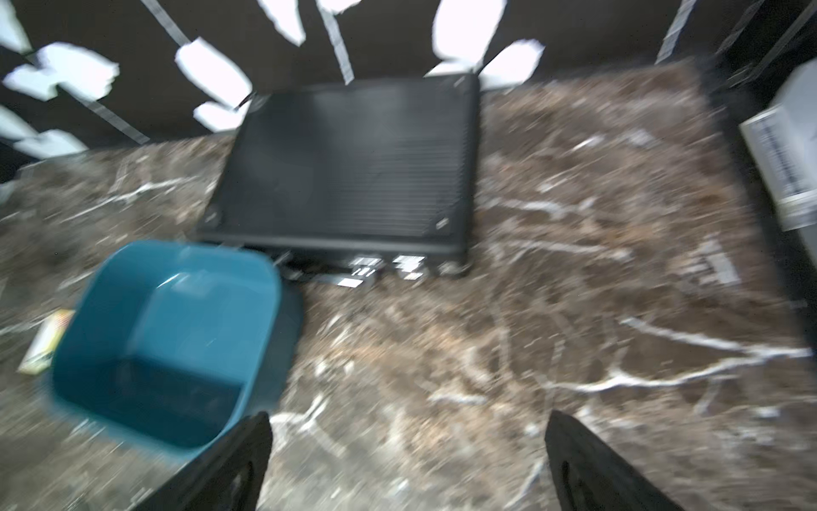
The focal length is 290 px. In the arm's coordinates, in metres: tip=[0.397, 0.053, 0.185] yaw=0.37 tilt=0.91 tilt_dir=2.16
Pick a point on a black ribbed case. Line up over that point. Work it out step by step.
Black ribbed case: pixel (354, 167)
Spot straight below the gripper: (458, 410)
Offset right in the image ~ -0.084 m
Offset up in the image ~ 0.205 m
Image right, in the arm's axes = (cos(yaw), sin(yaw)) = (cos(0.37), sin(0.37)) = (0.932, 0.362)
Image up, in the arm's axes = (-sin(yaw), cos(yaw)) = (-0.362, 0.932)
Move = offset right * image right + offset up * image up = -0.084 * (0.932, 0.362) + 0.205 * (-0.362, 0.932) = (-0.152, 0.161) m
New position = tip + move = (0.397, 0.053) + (-0.152, 0.161) = (0.245, 0.214) m
Distance to move = sqrt((-0.152)**2 + 0.161**2) = 0.221 m
Lined up to begin with (within 0.02 m)? 0.221 >= 0.02, so no
